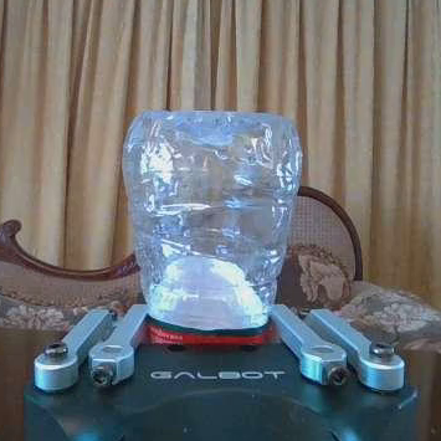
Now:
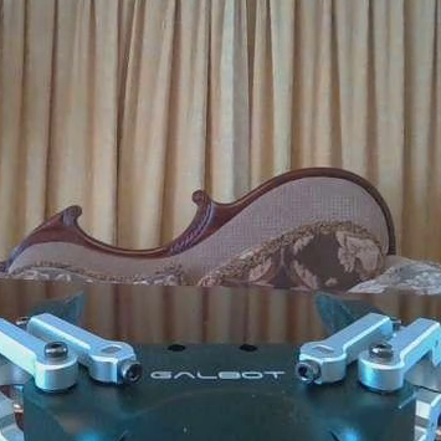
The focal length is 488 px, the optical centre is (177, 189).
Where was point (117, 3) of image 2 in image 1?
[72, 1]
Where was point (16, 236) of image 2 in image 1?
out of view
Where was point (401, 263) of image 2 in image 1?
[369, 292]
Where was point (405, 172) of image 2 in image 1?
[373, 191]
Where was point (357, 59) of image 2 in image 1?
[325, 70]
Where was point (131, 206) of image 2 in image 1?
[81, 221]
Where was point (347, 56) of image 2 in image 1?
[315, 67]
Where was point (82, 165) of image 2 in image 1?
[29, 175]
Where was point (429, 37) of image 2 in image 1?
[399, 51]
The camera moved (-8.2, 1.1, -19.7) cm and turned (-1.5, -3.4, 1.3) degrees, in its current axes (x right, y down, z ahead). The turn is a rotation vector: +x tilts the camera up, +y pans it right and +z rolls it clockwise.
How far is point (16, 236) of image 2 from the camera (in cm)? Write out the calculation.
In image 1: out of view, so can't triangulate
Estimated depth ~ 275.0 cm
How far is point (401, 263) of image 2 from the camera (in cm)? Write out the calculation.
In image 1: (369, 292)
Lens distortion: small
Corrected for the turn = (369, 292) rotated by (1.5, 3.4, -1.3) degrees = (404, 276)
Parallax in y = 276 - 263 = 13 px
Pixels from centre = 276 - 189 = 87 px
Depth = (focal length * move down - pixels from centre * move ahead) / parallax = (488 * 1.1 - 87 * (-19.7)) / 13 = (536.8 - (-1713.9)) / 13 = 2250.7 / 13 = 173.1 cm
